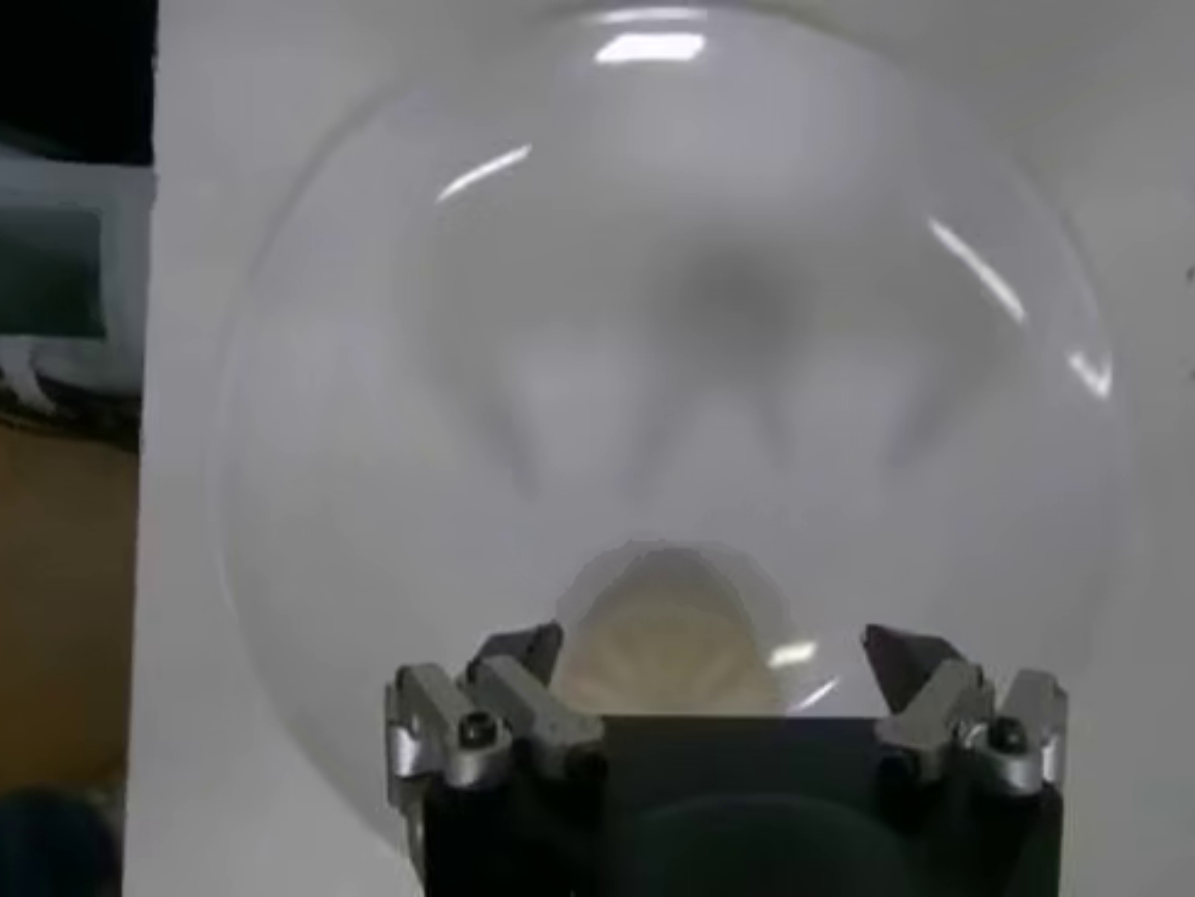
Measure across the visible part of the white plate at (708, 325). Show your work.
Physical size ≈ 31.9 cm
Edge pixels: (210, 497), (1084, 280)
Apparent size = √((1084 − 210)² + (497 − 280)²) = 901 px
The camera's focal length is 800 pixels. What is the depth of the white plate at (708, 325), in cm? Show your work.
Depth = focal length × physical size ÷ apparent size = 800 × 31.9 ÷ 901 = 28.3 cm
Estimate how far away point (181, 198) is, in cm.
29.0
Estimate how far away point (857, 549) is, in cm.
30.5
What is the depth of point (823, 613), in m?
0.304
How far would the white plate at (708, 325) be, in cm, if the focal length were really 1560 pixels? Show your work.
Depth = focal length × physical size ÷ apparent size = 1560 × 31.9 ÷ 901 = 55.2 cm
